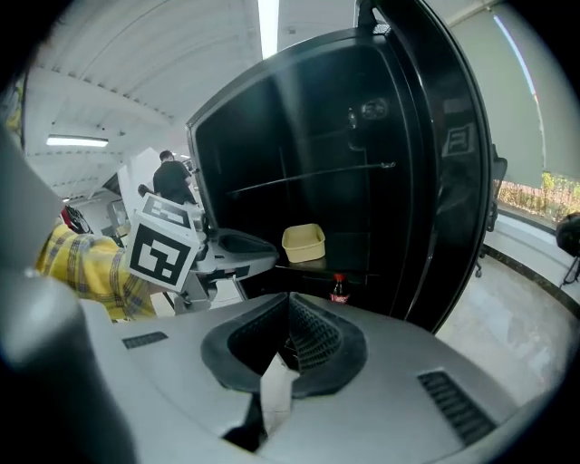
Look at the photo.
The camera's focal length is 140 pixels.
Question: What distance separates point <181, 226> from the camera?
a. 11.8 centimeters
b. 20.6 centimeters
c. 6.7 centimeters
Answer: a

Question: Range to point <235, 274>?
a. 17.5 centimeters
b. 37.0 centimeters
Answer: a

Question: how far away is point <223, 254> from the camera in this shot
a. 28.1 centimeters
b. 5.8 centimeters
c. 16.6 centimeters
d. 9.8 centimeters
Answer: c

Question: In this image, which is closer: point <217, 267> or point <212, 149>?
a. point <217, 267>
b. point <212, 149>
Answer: a

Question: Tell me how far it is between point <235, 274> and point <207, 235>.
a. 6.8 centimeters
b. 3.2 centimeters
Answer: a

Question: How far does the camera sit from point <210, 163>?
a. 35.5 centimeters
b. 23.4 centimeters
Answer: b

